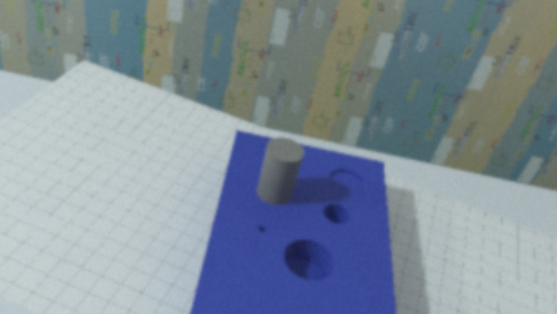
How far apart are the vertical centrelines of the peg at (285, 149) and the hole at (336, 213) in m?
0.052
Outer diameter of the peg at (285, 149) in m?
0.028
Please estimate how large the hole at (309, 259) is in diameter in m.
0.037
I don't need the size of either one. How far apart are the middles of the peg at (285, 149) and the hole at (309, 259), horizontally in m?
0.068
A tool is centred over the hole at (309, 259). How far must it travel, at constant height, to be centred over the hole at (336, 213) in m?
0.055
